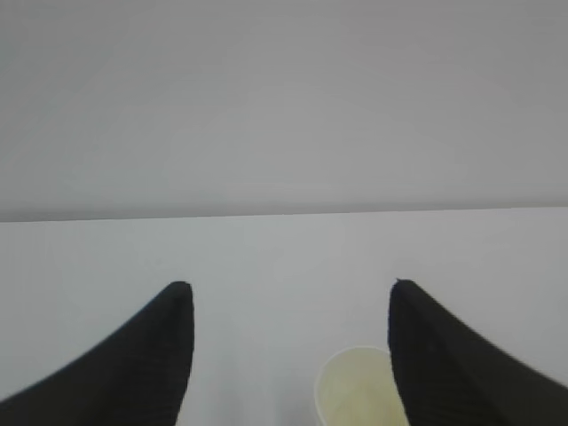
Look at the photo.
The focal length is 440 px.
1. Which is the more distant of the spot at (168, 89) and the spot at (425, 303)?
The spot at (168, 89) is further away.
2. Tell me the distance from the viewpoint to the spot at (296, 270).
It's 0.469 m away.
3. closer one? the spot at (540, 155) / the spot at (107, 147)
It looks like the spot at (107, 147) is nearer.
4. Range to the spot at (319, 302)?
I'd estimate 0.431 m.
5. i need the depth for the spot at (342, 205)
Its depth is about 0.575 m.
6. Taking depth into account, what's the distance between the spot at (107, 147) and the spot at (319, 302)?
Around 0.282 m, point to point.
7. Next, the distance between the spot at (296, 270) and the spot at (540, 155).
Roughly 0.350 m.
